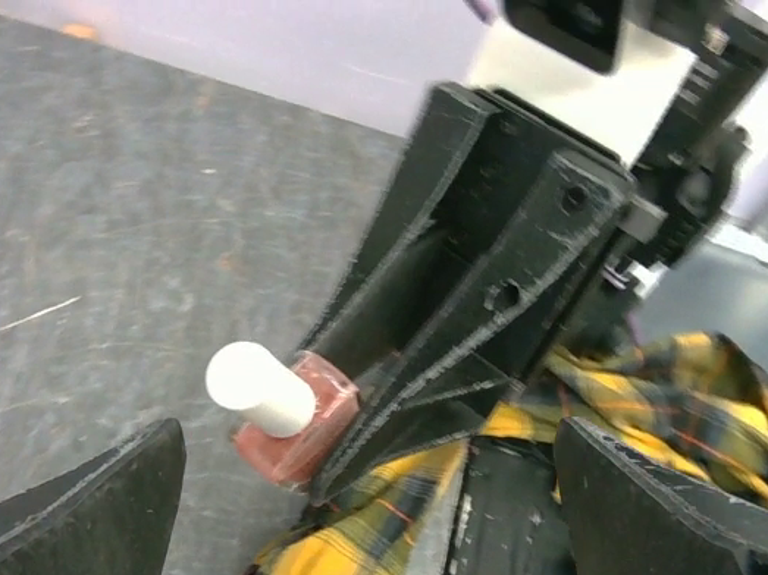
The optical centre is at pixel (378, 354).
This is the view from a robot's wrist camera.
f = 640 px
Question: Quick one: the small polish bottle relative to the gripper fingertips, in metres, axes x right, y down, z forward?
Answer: [-0.018, -0.006, 0.007]

